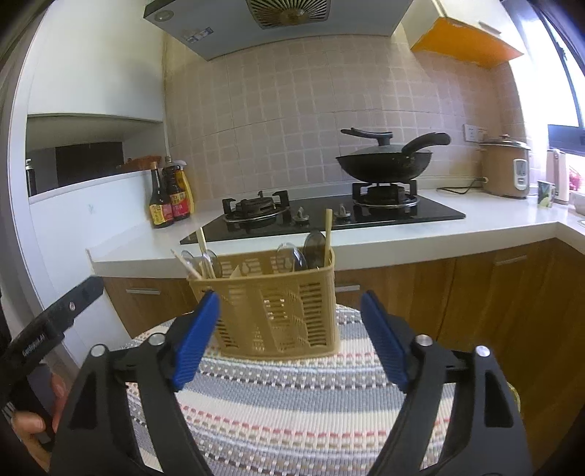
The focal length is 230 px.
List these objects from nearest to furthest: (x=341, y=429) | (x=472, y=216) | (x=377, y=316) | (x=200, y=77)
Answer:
(x=377, y=316)
(x=341, y=429)
(x=472, y=216)
(x=200, y=77)

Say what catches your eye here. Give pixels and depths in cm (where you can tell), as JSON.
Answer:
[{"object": "basket", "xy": [274, 307], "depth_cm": 25.8}, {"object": "worktop", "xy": [146, 248], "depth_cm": 53.9}, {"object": "mat", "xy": [292, 409], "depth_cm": 21.0}, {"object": "rice cooker", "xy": [506, 166]}, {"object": "single chopstick", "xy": [328, 236], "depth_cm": 27.9}, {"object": "wok", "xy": [384, 165], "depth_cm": 52.8}]

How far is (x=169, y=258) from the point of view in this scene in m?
0.442

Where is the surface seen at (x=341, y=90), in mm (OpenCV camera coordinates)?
(211, -623, 789)

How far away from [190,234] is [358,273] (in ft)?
1.474

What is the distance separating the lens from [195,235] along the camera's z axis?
1.833ft

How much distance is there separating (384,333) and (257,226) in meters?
0.502

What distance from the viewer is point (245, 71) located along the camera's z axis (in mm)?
795

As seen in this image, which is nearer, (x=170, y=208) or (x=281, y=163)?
(x=170, y=208)

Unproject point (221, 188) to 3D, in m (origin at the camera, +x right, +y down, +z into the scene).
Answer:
(-0.323, -0.227, 0.987)

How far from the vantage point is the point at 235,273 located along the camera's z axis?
30.9 cm

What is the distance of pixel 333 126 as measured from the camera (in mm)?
848

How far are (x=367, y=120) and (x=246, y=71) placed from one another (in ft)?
1.909

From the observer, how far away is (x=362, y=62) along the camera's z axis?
28.58 inches

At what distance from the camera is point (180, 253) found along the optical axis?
46.3cm

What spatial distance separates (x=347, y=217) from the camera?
51.0cm

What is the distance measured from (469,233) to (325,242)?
1.051ft

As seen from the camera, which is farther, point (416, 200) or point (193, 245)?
point (416, 200)
